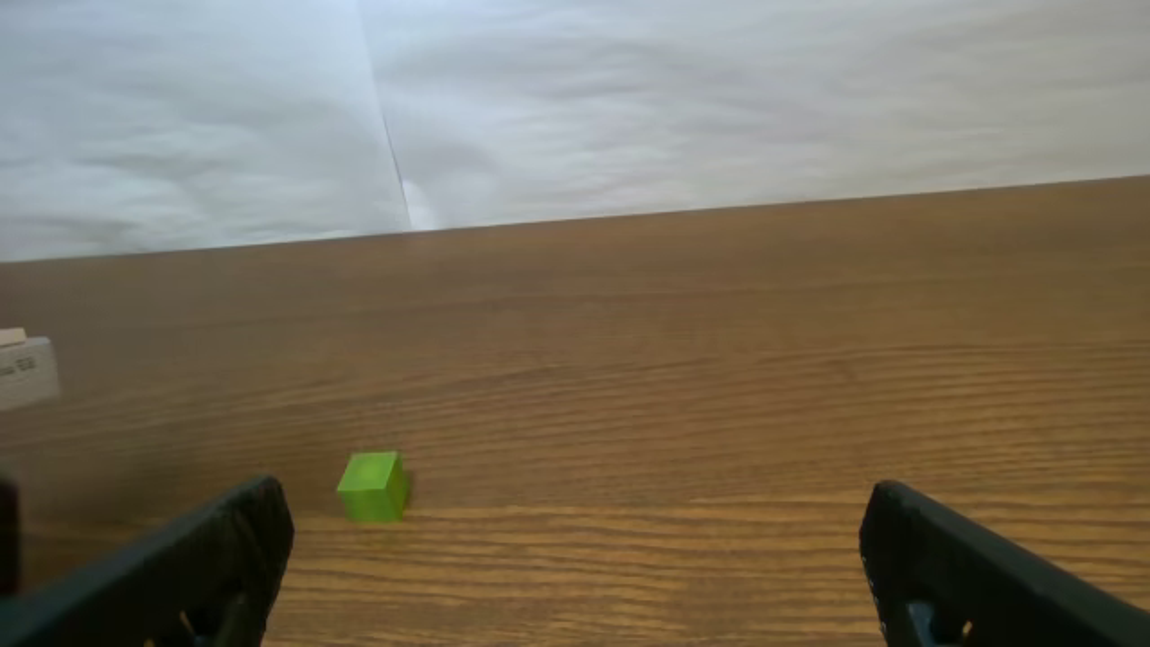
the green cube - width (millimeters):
35
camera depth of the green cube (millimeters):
305
